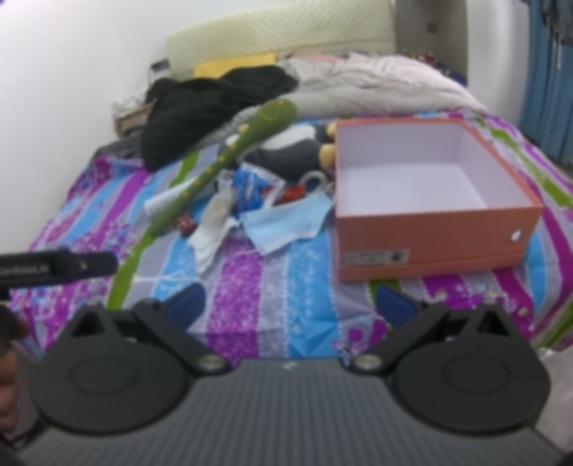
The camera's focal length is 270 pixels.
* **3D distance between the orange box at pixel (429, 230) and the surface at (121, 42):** 254.1 cm
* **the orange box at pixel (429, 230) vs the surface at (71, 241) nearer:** the orange box at pixel (429, 230)
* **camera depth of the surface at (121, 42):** 152.4 cm
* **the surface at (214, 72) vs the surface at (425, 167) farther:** the surface at (214, 72)
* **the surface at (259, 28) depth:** 159.9 cm
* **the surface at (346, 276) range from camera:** 36.3 cm
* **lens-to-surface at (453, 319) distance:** 7.5 cm
